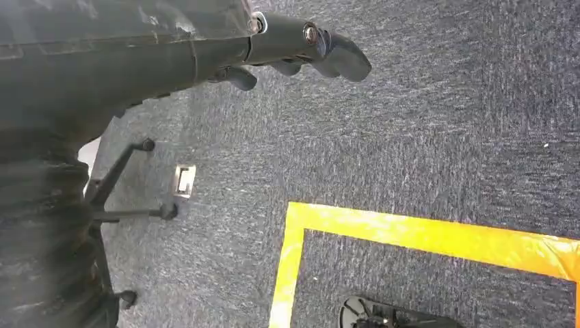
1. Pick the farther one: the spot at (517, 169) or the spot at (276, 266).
The spot at (276, 266)
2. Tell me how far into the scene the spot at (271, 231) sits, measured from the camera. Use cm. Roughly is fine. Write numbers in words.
Seventy-eight centimetres
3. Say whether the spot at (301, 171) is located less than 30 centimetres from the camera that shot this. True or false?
False
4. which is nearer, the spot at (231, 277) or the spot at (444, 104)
The spot at (444, 104)
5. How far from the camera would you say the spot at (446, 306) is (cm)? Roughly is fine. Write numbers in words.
Fifty-one centimetres
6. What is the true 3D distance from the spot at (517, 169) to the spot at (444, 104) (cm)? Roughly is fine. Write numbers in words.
Eighteen centimetres
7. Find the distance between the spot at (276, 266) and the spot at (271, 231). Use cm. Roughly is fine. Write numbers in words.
Nine centimetres
